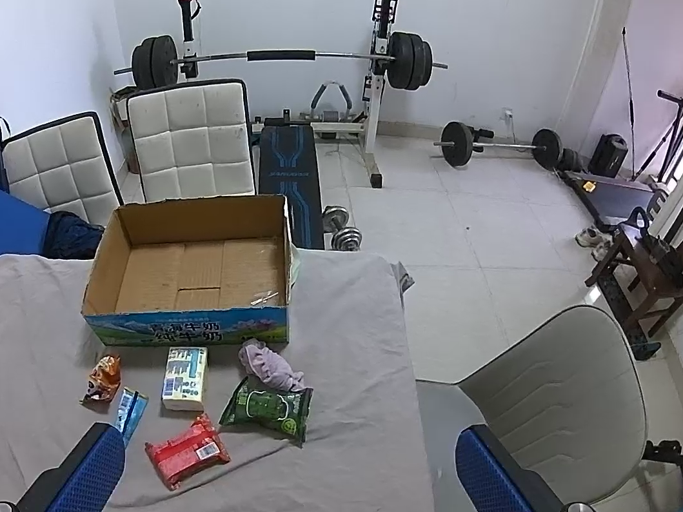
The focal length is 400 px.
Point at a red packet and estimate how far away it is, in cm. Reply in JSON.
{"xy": [197, 449], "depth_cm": 54.3}
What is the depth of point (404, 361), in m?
0.654
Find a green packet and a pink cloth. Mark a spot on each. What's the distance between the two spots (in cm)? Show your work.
Green packet: at (255, 403), depth ≈ 56.8 cm
Pink cloth: at (258, 359), depth ≈ 60.4 cm
Offset in the image plane ≈ 6.1 cm
Depth offset = 60.4 - 56.8 = 3.6 cm
Total distance = √(offset in the image plane² + depth offset²) = √(6.1² + 3.6²) = 7.1 cm
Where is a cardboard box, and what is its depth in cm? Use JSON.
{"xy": [194, 272], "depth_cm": 74.9}
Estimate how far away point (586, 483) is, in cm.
50.2
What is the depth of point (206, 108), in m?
1.113
